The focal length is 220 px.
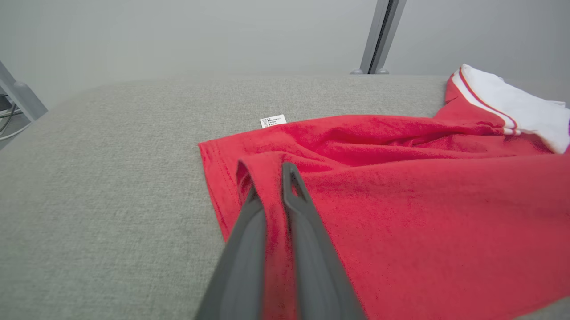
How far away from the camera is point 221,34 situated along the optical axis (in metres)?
0.53

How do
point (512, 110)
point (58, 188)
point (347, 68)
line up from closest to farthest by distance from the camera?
1. point (58, 188)
2. point (512, 110)
3. point (347, 68)

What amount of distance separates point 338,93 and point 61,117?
1.159 ft

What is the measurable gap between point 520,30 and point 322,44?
53.6 cm

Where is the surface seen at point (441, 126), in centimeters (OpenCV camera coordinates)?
(13.6, -2.4, 18.6)

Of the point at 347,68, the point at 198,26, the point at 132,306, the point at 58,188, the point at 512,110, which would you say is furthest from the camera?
the point at 347,68

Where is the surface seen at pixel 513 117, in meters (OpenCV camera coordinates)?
(0.232, -0.037, 0.211)

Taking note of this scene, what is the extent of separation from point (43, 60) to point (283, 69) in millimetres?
651

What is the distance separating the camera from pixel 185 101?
26.9cm

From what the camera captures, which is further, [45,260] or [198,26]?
[198,26]

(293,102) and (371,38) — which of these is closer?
(293,102)

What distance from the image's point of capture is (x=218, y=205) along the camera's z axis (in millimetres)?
155

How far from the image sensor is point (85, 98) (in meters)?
0.30

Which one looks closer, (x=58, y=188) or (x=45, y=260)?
(x=45, y=260)

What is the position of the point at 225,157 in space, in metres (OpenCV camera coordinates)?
(-0.050, 0.003, 0.184)

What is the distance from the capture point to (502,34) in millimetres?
551

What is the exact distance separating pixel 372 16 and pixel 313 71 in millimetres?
191

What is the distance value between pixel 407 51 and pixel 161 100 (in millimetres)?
627

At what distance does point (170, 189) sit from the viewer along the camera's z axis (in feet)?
0.55

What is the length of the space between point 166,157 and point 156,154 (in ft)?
0.04

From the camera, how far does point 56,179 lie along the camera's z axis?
0.18m

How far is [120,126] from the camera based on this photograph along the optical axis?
0.23 metres

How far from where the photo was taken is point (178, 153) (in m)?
0.20
